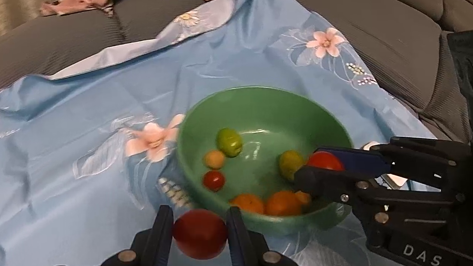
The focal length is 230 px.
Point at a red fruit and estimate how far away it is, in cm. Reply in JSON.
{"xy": [200, 234], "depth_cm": 11.0}
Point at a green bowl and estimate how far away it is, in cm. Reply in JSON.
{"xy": [201, 108], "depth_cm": 29.0}
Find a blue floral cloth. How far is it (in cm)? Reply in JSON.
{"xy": [51, 172], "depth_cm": 28.8}
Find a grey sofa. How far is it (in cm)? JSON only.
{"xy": [370, 3], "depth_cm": 48.5}
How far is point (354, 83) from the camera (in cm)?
47.0
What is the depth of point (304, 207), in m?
0.231
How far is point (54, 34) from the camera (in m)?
0.413
